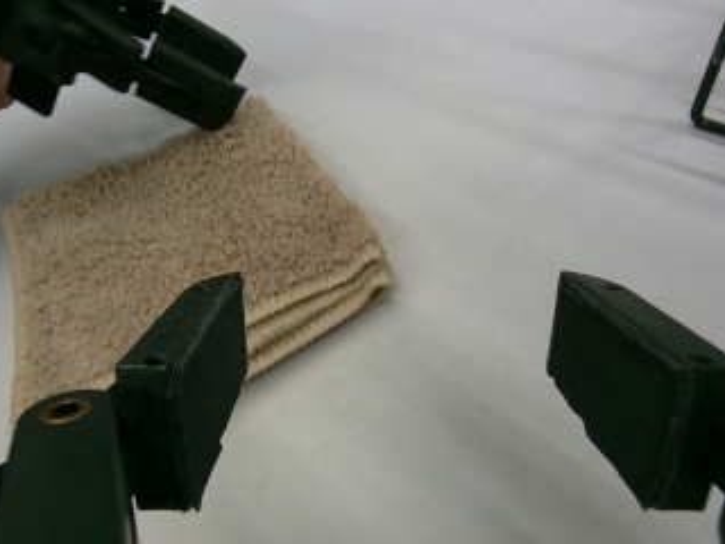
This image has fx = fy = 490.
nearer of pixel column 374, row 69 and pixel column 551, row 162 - pixel column 551, row 162
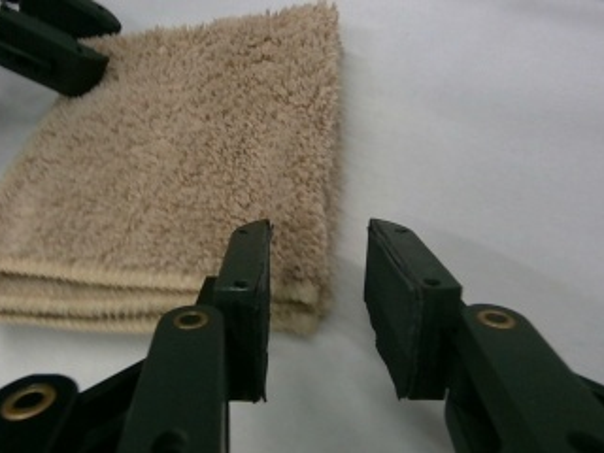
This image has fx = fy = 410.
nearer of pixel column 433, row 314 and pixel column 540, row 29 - pixel column 433, row 314
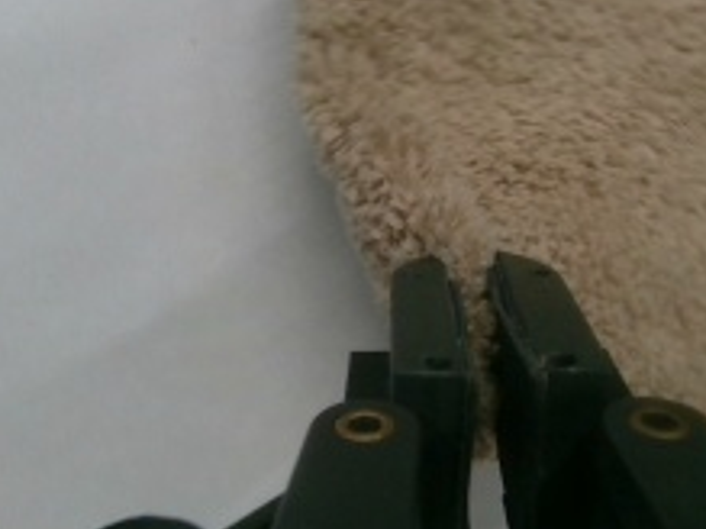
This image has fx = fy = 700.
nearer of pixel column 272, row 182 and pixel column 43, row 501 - pixel column 43, row 501
